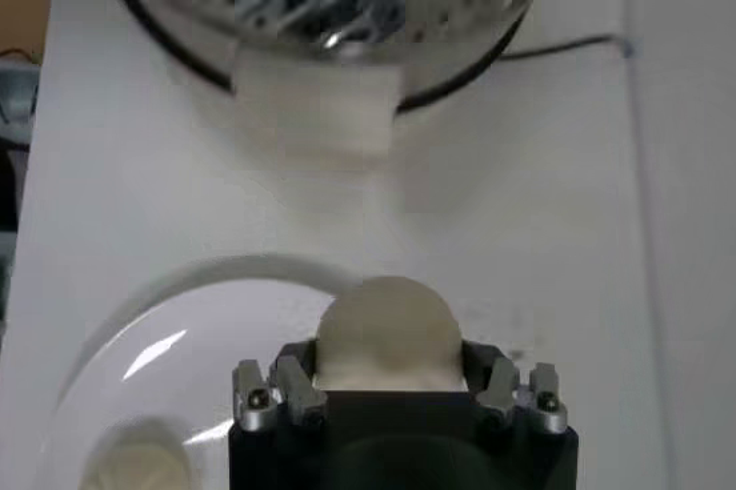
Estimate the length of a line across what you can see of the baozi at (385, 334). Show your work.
Physical size ≈ 7.4 cm
Edges: (316, 334), (460, 334)
Size in the image = 460 - 316 = 144 px
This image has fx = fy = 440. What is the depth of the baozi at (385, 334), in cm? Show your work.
Distance = focal length × physical size / size in the image = 440 × 7.4 / 144 = 22.6 cm
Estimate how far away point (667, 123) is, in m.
0.474
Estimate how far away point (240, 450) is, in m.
0.135
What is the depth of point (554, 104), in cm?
46.2
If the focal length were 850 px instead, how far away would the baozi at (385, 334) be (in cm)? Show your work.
Distance = focal length × physical size / size in the image = 850 × 7.4 / 144 = 43.7 cm
